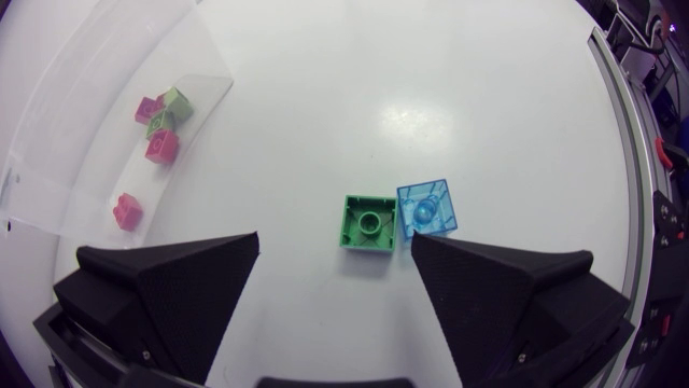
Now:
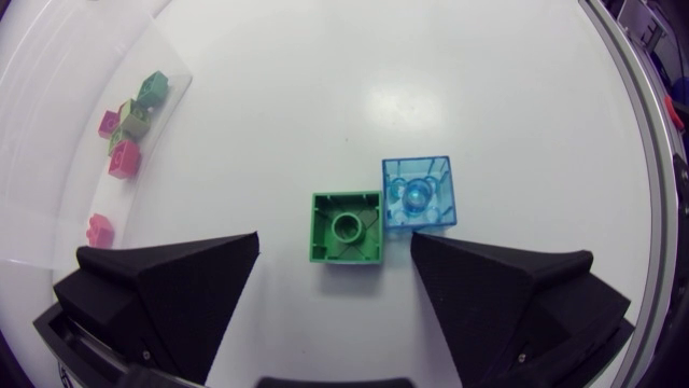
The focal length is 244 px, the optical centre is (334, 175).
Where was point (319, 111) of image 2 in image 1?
[350, 128]
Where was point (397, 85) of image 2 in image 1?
[416, 113]
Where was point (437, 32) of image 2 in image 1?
[454, 68]
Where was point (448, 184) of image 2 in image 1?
[447, 200]
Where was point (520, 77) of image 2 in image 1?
[520, 113]
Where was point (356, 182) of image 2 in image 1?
[377, 190]
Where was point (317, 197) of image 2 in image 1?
[348, 198]
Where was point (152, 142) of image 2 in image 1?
[190, 135]
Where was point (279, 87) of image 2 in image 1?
[316, 103]
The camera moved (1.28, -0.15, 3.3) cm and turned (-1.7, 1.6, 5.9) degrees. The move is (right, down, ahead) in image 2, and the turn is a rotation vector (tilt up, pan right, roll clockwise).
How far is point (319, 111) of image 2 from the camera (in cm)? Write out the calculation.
In image 1: (350, 128)
Lens distortion: small
Corrected for the turn = (350, 128) rotated by (1.7, -1.6, -5.9) degrees = (338, 119)
Disparity in x = 338 - 319 = 19 px
Pixels from centre = 338 - 334 = 4 px
Depth = (focal length * move right - pixels from centre * move ahead) / disparity = (244 * 1.28 - 4 * 3.3) / 19 = (312.32 - 13.2) / 19 = 299.12 / 19 = 15.7 cm
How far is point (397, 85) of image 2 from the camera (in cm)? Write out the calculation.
In image 1: (416, 113)
Lens distortion: too large to triangulate
Depth: about 14.8 cm
